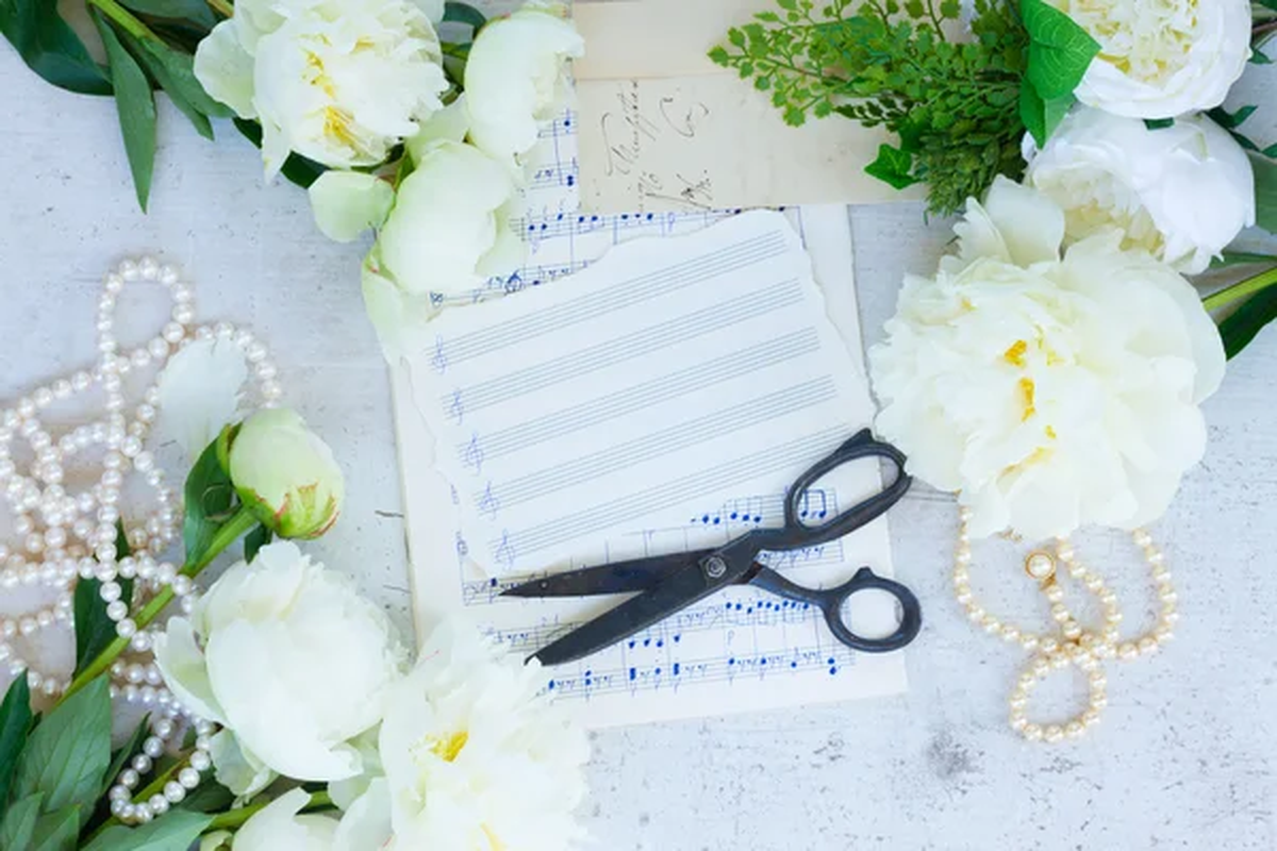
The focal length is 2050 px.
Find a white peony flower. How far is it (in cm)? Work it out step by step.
Location: (1046, 375)
Edge pixels: (909, 277), (1186, 469)
Apparent span = sqrt((1186 - 909)^2 + (469 - 277)^2) = 337 px
Actual span ≈ 14.5 cm
Depth = focal length * actual span / apparent span = 2050 * 14.5 / 337 = 88.2 cm
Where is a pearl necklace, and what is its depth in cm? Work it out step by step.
Location: (1069, 630)
Edge pixels: (958, 601), (1167, 641)
Apparent span = sqrt((1167 - 958)^2 + (641 - 601)^2) = 213 px
Actual span ≈ 10.0 cm
Depth = focal length * actual span / apparent span = 2050 * 10.0 / 213 = 96.2 cm
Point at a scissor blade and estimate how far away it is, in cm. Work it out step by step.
Location: (607, 577)
Edge pixels: (503, 596), (709, 552)
Apparent span = sqrt((709 - 503)^2 + (596 - 552)^2) = 211 px
Actual span ≈ 9.8 cm
Depth = focal length * actual span / apparent span = 2050 * 9.8 / 211 = 95.2 cm
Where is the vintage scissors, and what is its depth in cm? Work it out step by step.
Location: (737, 571)
Edge pixels: (507, 592), (907, 490)
Apparent span = sqrt((907 - 507)^2 + (592 - 490)^2) = 413 px
Actual span ≈ 19.1 cm
Depth = focal length * actual span / apparent span = 2050 * 19.1 / 413 = 94.8 cm
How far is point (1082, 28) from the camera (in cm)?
86.6
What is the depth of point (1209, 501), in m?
0.983
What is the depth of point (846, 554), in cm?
97.4
